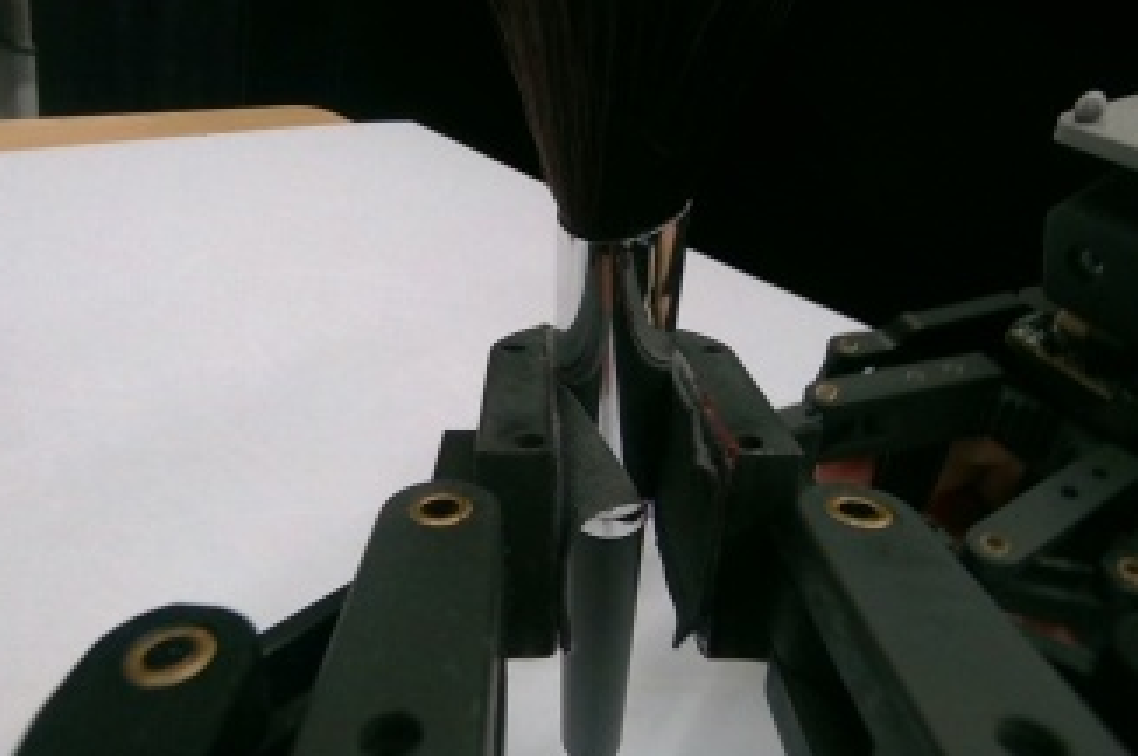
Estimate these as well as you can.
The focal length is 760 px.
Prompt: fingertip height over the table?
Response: 10.4 cm.

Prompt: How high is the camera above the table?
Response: 16.3 cm.

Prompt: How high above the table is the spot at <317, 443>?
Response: 0.0 cm.

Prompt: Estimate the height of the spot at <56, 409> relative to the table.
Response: 0.0 cm.

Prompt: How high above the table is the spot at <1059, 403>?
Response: 10.2 cm.

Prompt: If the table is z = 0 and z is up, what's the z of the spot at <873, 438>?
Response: 8.0 cm.

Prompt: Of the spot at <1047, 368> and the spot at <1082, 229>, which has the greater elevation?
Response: The spot at <1082, 229>.

